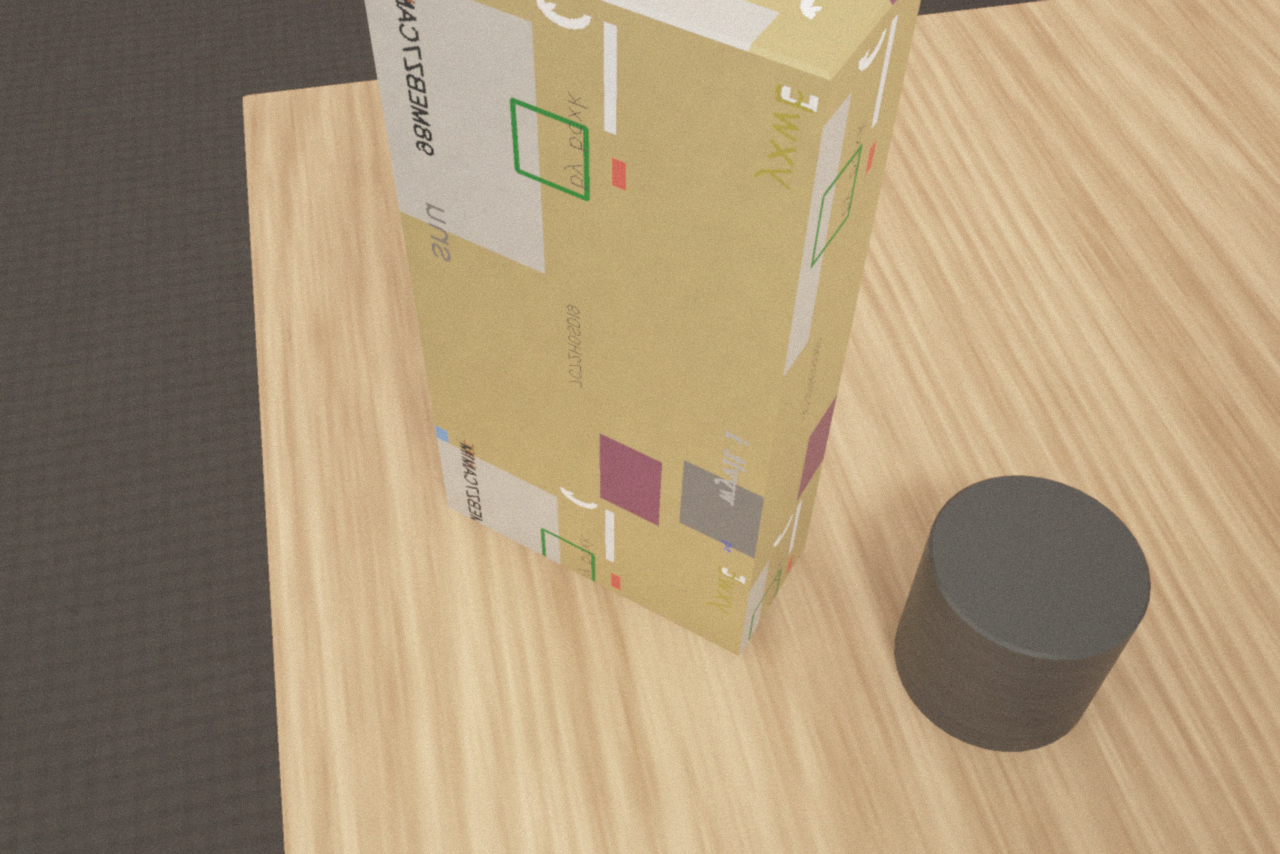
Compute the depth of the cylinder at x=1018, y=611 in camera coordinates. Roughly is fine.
Roughly 0.27m from the viewpoint.
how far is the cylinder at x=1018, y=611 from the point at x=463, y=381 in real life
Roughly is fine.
About 0.13m, straight-line.
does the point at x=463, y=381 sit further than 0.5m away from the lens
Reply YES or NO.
NO.
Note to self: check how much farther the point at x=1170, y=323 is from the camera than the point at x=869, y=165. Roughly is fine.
Estimated 0.16m.
